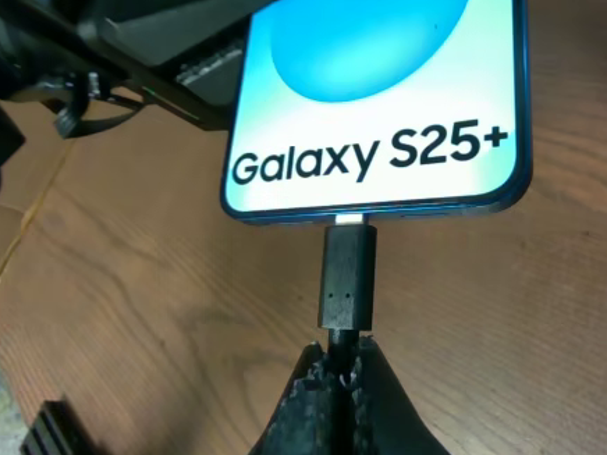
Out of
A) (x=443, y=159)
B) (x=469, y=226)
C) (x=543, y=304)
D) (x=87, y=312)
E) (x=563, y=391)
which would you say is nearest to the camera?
(x=443, y=159)

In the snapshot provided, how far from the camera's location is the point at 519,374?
0.264m

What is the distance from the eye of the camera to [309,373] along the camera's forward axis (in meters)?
0.080

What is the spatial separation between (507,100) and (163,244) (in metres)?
0.497

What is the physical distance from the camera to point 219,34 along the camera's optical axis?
139 mm

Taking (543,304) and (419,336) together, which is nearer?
(543,304)

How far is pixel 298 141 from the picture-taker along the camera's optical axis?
0.106 meters

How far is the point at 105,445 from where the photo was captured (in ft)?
1.574

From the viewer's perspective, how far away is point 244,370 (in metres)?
0.397

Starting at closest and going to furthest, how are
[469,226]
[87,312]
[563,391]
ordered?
[563,391] → [469,226] → [87,312]

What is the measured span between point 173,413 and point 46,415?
20.0cm

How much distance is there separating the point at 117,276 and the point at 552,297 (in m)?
0.490

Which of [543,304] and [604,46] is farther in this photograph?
[604,46]

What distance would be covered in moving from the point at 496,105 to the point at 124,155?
66.5cm

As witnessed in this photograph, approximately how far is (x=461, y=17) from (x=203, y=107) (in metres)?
0.103

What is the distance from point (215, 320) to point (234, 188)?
0.350 metres

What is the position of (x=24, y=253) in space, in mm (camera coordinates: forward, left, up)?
(773, 462, -43)

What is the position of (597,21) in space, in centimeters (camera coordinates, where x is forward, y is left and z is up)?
(30.4, -21.0, 14.7)

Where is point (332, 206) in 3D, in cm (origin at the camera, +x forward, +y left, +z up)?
(9.7, -0.6, 0.5)

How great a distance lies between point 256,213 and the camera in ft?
0.349

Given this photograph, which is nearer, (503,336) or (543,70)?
(503,336)

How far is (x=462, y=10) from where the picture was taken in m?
0.093

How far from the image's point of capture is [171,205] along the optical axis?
1.810ft
